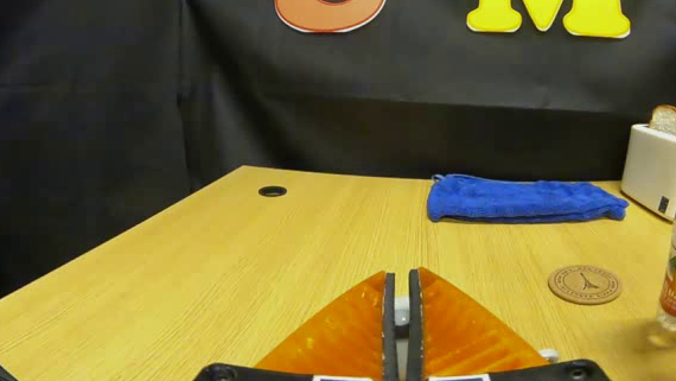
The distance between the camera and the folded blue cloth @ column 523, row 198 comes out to 0.550 m.
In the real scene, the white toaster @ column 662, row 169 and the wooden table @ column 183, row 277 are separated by 0.700 m, point to point.
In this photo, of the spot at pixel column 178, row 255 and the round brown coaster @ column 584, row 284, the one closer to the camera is the round brown coaster @ column 584, row 284.
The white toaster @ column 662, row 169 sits 0.441 m from the camera.
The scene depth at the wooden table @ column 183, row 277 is 0.405 m.
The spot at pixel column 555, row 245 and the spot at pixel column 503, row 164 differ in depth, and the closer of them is the spot at pixel column 555, row 245.
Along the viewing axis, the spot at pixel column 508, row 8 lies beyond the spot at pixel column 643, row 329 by 0.322 m.
